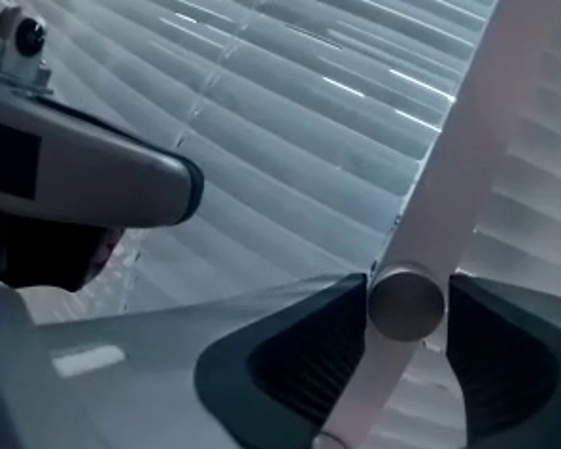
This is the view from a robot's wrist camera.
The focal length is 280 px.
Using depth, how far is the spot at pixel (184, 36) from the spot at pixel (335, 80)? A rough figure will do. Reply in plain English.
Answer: Measured in 3D, the distance from the spot at pixel (184, 36) to the spot at pixel (335, 80) is 13 centimeters.
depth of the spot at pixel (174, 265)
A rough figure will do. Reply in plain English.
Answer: The spot at pixel (174, 265) appears at a camera distance of 21 centimeters.
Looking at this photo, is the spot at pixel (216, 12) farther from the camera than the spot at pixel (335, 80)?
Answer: yes
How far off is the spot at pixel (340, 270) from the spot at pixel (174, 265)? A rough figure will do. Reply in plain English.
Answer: Between the spot at pixel (174, 265) and the spot at pixel (340, 270), the distance is 11 centimeters.
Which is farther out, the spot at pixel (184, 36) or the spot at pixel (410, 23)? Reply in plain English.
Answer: Depth comparison of the spot at pixel (184, 36) and the spot at pixel (410, 23): the farther is the spot at pixel (184, 36).
